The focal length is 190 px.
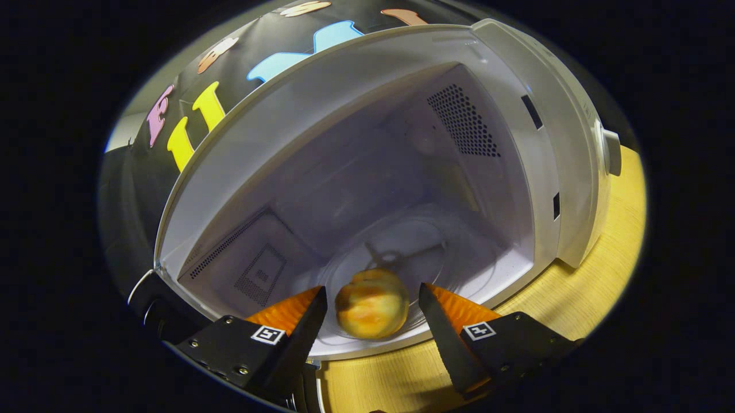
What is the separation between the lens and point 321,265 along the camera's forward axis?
0.986 ft

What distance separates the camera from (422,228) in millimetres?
244

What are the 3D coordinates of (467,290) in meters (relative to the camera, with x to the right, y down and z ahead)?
(0.082, 0.075, 0.134)

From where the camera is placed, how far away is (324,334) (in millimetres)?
161

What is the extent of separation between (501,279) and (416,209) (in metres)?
0.19

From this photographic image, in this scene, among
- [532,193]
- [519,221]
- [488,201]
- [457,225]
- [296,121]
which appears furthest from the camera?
[457,225]

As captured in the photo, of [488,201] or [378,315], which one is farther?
[488,201]

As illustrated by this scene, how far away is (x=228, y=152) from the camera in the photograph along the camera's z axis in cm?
6.1

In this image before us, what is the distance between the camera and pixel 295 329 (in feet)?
0.25

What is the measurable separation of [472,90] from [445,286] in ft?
0.57

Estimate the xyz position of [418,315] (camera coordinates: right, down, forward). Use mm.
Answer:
(39, 101, 136)

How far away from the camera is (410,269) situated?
197 millimetres

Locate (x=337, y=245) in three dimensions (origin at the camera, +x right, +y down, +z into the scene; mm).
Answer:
(-63, 65, 334)

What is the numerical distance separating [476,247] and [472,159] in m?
0.10

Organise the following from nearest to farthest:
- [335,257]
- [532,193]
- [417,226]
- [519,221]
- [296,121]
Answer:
[296,121] → [532,193] → [519,221] → [417,226] → [335,257]

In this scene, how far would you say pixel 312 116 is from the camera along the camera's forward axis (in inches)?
2.41

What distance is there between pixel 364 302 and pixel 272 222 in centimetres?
25.3

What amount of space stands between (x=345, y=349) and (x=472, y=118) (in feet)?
0.78

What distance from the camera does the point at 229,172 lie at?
65 mm

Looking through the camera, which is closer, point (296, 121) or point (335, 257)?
point (296, 121)

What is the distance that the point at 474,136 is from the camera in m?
0.10

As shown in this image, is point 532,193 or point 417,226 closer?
point 532,193

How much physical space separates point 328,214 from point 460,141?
24.9 centimetres
